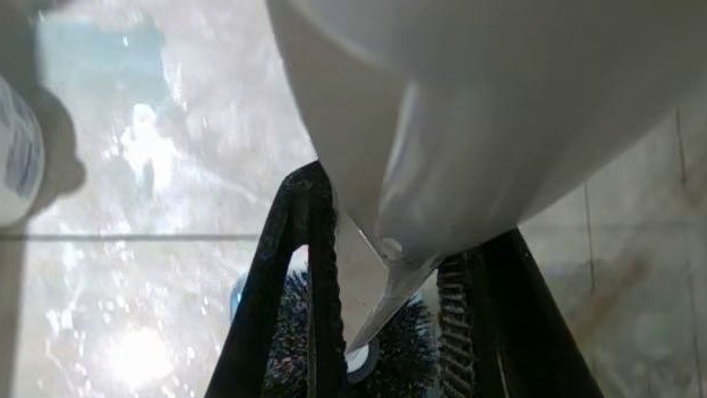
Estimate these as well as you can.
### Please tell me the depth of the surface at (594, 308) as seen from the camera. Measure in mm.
564 mm

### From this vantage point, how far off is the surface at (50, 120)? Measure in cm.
54 cm

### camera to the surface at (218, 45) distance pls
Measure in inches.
23 in

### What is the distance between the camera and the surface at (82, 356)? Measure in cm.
51 cm

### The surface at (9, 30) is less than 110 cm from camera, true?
yes

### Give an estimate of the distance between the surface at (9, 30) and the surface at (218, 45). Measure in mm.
159 mm

